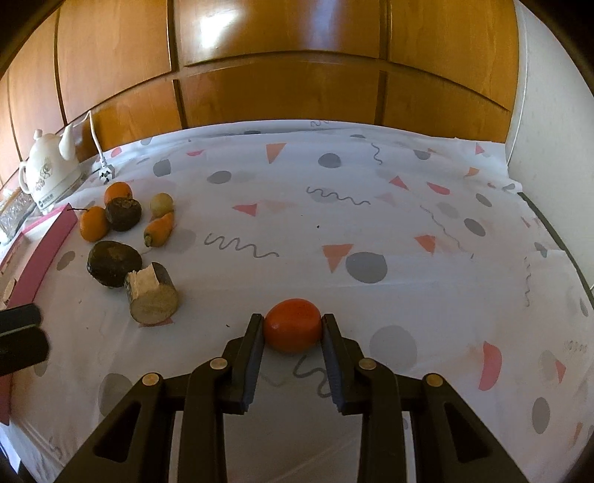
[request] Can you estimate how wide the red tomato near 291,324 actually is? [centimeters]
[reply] roughly 2.9cm
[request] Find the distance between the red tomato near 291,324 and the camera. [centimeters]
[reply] I'd estimate 10.7cm.
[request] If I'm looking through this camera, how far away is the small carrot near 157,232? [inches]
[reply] Maybe 6.6in.
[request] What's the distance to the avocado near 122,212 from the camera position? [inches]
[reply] 7.2in from the camera.
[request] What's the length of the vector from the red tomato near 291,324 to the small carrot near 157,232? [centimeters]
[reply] That's roughly 14.0cm.
